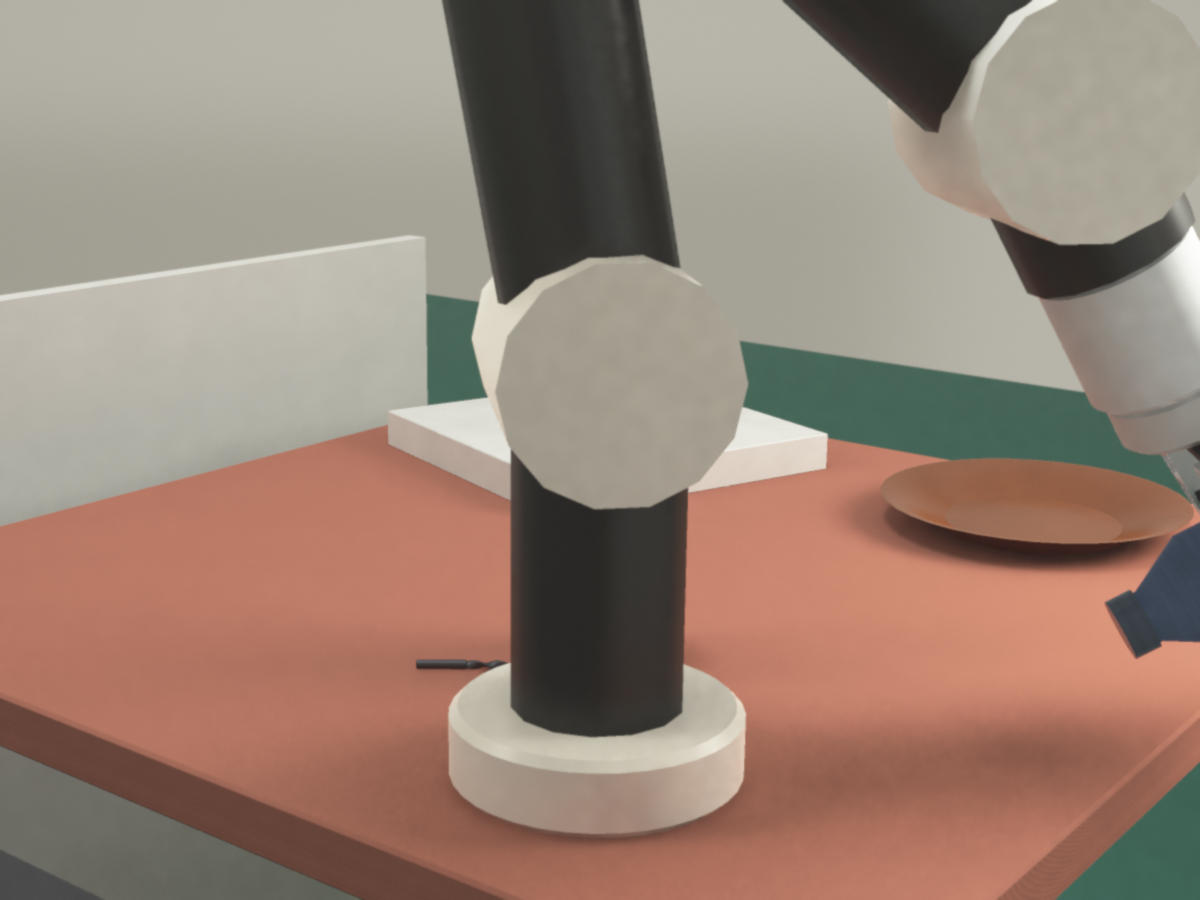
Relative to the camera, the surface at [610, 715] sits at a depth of 761 mm.
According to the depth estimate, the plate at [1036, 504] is 1227 mm from the camera.
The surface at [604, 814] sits 741 mm from the camera.
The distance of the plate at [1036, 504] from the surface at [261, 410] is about 657 mm.
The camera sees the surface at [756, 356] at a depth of 6046 mm.
